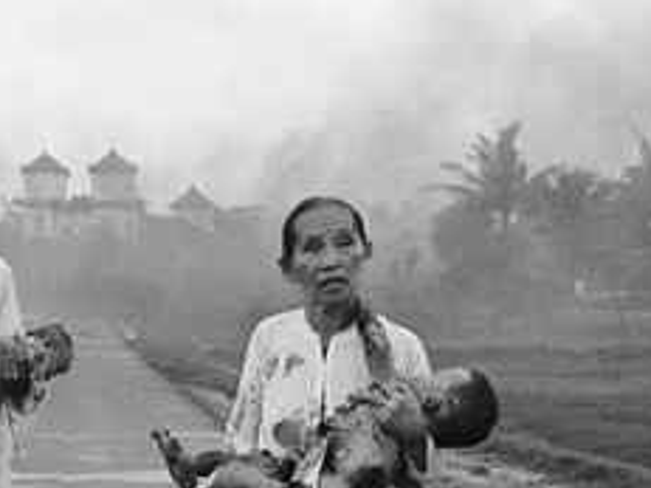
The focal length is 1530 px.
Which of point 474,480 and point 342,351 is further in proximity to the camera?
point 474,480

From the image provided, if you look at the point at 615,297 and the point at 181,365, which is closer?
the point at 181,365

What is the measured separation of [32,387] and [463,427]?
1689 millimetres

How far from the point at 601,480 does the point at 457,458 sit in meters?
1.91

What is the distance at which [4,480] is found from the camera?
15.6 ft

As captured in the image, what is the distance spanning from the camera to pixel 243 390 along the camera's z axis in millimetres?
3829

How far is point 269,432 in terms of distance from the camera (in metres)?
3.75

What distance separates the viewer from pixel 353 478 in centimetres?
348

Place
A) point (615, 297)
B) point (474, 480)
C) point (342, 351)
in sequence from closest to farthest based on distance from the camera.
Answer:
point (342, 351) → point (474, 480) → point (615, 297)

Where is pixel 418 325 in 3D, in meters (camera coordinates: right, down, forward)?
(2.04, 1.81, 33.84)

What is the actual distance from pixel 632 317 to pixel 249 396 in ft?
115

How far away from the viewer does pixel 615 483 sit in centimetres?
1181

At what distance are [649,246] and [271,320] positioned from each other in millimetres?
37143

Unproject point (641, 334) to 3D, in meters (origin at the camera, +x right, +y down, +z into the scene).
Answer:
(7.05, 2.03, 34.57)

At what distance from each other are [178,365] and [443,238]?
14.1m

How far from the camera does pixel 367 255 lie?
3.72 meters

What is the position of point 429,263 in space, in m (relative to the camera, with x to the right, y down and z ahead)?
(2.73, 0.53, 40.50)

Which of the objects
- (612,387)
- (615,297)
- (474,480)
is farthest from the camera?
(615,297)

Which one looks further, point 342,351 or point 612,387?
point 612,387

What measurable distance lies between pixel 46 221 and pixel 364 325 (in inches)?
1478

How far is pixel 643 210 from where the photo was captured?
135 ft

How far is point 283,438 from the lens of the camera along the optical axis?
369 centimetres

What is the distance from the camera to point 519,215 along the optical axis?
40702 millimetres
